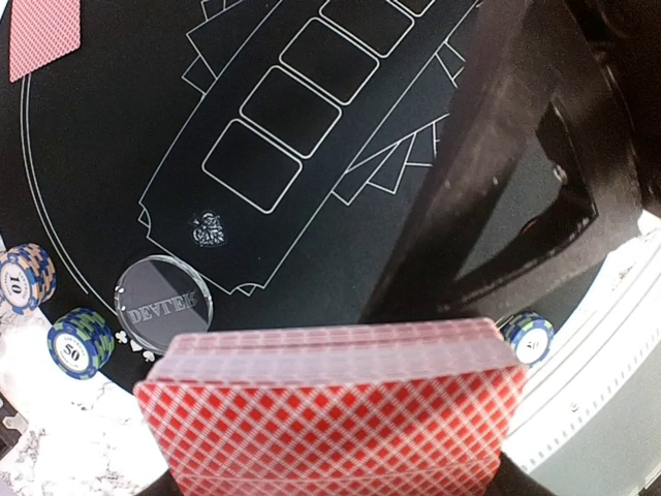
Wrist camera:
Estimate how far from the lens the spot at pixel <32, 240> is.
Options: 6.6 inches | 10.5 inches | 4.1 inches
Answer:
6.6 inches
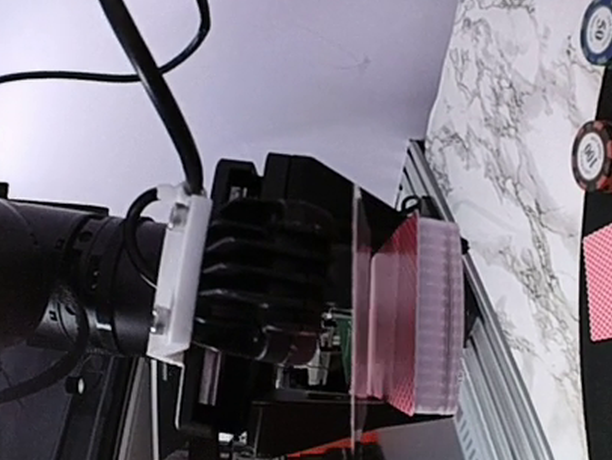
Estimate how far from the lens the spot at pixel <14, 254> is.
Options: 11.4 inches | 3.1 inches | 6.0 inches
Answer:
6.0 inches
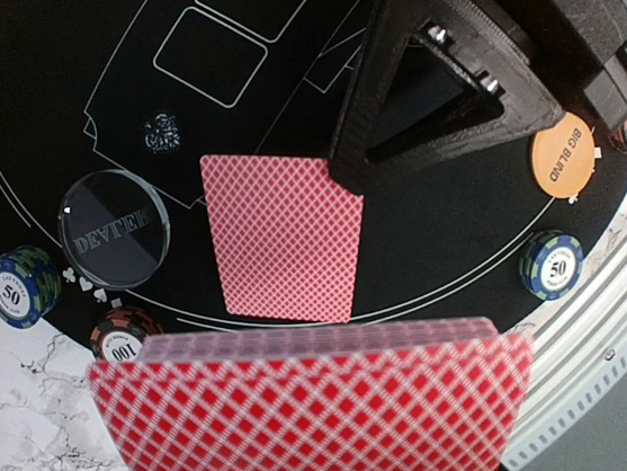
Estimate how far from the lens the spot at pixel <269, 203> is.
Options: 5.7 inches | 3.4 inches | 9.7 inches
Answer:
5.7 inches
